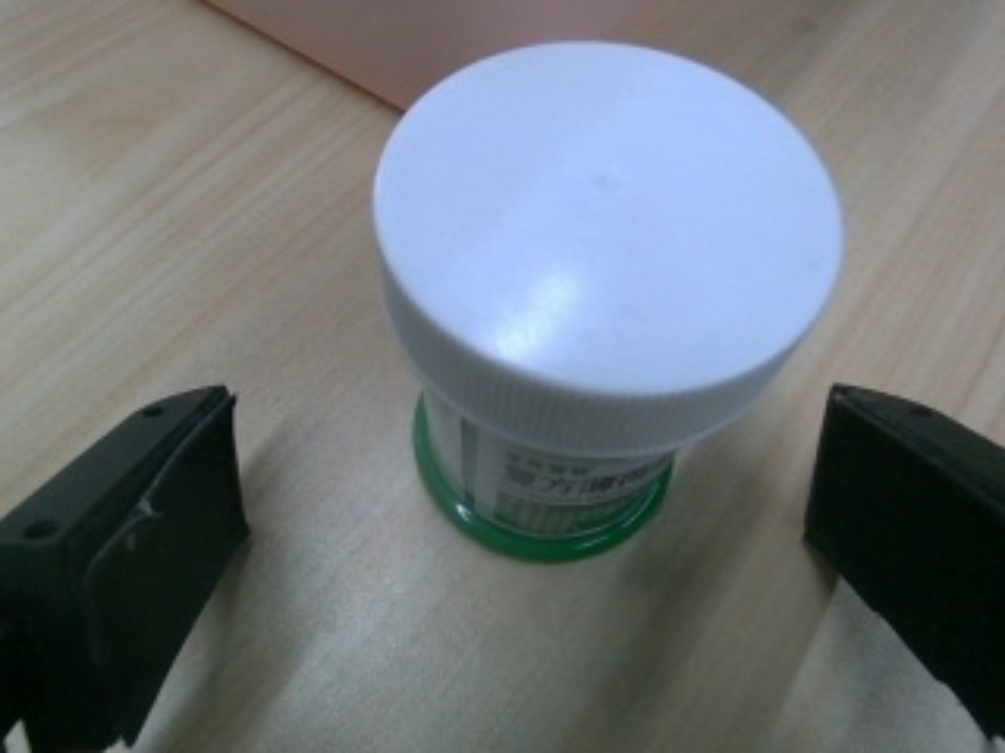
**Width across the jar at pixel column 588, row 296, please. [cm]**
3.9 cm

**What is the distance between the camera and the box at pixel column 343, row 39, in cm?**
13.7 cm

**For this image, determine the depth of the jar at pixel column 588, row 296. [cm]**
5.4 cm

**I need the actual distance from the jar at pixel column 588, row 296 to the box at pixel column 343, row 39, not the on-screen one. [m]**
0.109 m

